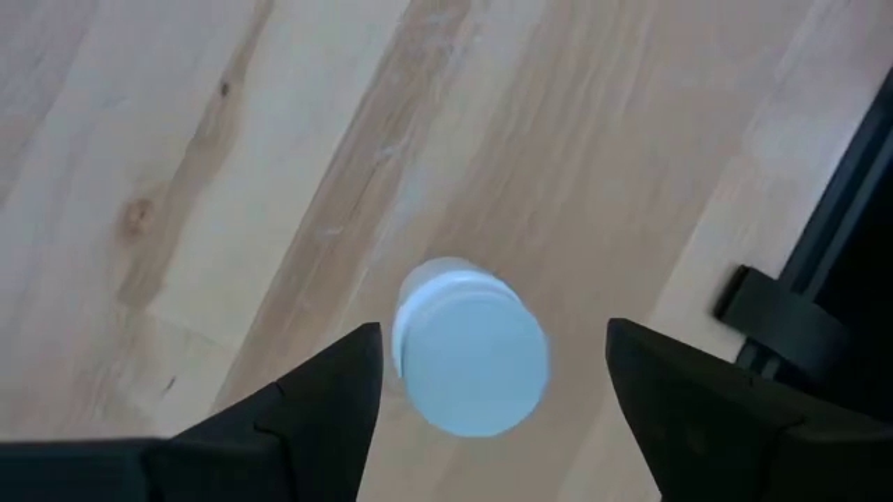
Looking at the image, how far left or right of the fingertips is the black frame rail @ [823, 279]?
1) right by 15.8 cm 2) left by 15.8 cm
1) right by 15.8 cm

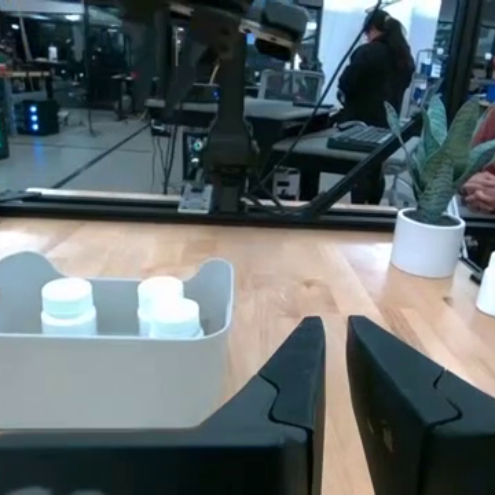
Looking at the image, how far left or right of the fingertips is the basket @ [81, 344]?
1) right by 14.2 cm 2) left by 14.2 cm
2) left by 14.2 cm

